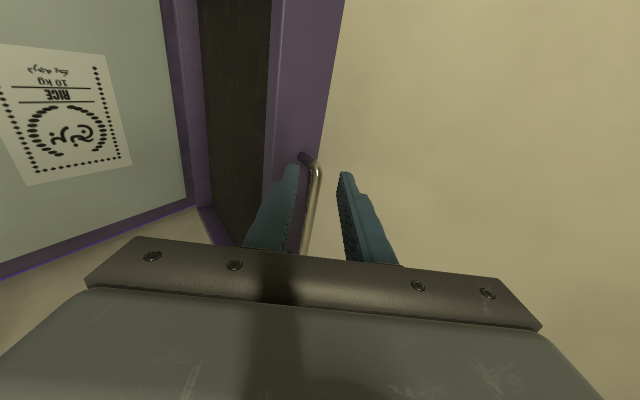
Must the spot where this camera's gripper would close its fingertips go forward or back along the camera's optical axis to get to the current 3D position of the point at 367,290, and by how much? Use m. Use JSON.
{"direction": "back", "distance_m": 0.138}

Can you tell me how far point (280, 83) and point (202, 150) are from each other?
61.2 centimetres

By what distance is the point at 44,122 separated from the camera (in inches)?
19.19

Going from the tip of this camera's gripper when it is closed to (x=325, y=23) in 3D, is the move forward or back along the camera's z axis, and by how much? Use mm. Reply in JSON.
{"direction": "forward", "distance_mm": 33}

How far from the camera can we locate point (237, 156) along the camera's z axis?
1.760 ft

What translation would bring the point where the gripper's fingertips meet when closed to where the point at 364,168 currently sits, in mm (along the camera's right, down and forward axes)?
(108, -58, 342)

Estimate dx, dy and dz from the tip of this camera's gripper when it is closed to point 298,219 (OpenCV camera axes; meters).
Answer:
(-0.033, 0.049, 0.161)

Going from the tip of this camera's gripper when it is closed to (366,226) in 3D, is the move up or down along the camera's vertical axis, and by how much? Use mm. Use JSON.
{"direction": "down", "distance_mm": 32}

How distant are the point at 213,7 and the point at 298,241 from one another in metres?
0.52

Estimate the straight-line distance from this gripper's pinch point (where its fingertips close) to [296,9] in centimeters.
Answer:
16.4

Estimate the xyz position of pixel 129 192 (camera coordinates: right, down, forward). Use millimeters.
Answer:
(-563, -22, 679)

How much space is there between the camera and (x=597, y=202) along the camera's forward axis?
364mm

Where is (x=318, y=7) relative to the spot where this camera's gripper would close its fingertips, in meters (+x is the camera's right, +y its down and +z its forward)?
(0.000, -0.174, 0.021)

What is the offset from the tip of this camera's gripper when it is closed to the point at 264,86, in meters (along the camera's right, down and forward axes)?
(-0.088, -0.165, 0.162)

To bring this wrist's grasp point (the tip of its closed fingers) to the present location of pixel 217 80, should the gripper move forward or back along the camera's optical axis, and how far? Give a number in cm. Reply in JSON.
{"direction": "forward", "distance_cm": 34.5}

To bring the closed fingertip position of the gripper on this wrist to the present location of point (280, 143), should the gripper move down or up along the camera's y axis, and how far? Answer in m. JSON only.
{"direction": "up", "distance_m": 0.051}

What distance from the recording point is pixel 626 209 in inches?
13.79

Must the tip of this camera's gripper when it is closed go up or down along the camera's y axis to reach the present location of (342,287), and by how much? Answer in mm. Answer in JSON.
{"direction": "down", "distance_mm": 44}

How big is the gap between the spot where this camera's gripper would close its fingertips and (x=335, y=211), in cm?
43.8

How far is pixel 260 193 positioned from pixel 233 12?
32.9 centimetres
